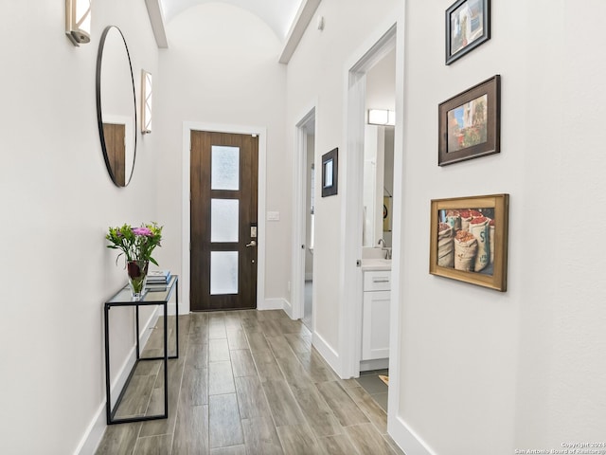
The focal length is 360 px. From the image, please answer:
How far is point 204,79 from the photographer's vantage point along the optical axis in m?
4.34

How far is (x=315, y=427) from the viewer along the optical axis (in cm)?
203

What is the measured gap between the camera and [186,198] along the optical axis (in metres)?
4.26

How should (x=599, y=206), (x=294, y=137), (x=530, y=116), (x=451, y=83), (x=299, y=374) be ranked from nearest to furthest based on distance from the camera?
(x=599, y=206)
(x=530, y=116)
(x=451, y=83)
(x=299, y=374)
(x=294, y=137)

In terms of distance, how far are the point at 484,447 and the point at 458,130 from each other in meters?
1.21

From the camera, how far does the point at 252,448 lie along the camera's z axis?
5.98 feet

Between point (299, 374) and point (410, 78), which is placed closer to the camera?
point (410, 78)

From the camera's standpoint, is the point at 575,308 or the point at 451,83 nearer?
the point at 575,308

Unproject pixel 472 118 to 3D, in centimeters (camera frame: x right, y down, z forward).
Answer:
(65, -41, 136)

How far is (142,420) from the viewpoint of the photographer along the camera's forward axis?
2043mm

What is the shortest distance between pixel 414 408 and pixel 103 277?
71.1 inches

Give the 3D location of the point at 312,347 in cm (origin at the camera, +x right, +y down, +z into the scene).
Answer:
(9, 110, 327)

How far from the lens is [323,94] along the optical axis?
10.4 ft

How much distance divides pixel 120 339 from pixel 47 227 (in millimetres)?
1364

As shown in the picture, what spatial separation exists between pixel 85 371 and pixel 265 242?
292cm

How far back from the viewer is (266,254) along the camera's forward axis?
456 centimetres

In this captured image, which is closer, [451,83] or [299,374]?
[451,83]

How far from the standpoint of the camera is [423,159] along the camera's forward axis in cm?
170

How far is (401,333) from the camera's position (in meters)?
1.86

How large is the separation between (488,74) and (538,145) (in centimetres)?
37

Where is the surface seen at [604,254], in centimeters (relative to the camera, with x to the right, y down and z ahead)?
(76, 7, 90)

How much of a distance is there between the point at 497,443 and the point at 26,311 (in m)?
1.66

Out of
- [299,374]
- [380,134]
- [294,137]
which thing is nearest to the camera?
[299,374]
